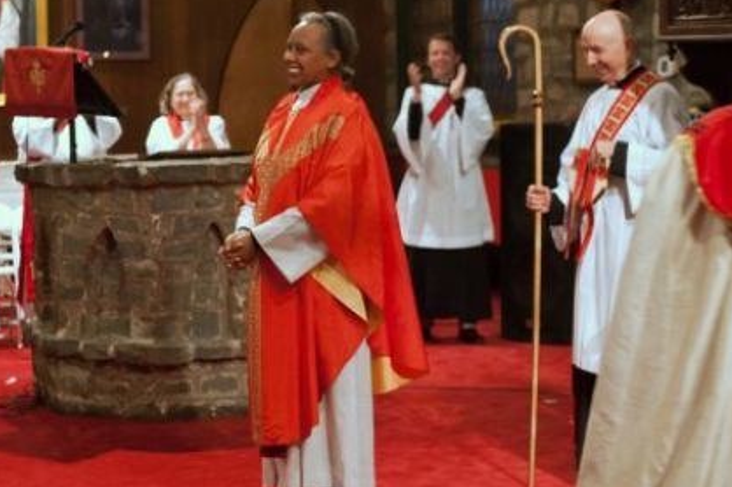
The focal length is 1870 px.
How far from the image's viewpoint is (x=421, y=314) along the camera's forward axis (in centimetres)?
1075

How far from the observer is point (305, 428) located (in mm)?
5772

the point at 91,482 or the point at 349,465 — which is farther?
the point at 91,482

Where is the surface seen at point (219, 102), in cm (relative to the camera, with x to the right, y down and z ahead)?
(-119, -115, 1520)

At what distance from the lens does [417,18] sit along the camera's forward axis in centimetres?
1532

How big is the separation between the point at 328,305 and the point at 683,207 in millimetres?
2091

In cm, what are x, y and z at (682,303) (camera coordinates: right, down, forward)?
(66, 13, 391)

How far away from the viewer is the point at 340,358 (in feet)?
19.0

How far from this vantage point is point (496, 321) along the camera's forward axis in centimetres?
1177

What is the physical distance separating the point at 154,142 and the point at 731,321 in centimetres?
724

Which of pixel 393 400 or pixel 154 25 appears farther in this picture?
pixel 154 25

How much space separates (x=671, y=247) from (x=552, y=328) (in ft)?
21.7

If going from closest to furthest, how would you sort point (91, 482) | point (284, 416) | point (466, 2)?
point (284, 416) < point (91, 482) < point (466, 2)

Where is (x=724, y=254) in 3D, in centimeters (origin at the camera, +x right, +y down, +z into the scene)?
(74, 2, 388)

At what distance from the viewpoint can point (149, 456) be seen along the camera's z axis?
7.69m

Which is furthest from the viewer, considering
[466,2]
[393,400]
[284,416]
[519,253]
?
[466,2]

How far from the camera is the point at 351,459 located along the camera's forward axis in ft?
19.1

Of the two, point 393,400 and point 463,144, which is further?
point 463,144

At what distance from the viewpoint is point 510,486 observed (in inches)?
274

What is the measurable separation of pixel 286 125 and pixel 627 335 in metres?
2.20

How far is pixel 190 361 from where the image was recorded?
840 centimetres

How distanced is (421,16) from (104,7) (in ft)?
8.44

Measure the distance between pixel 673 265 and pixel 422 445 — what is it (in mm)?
3987
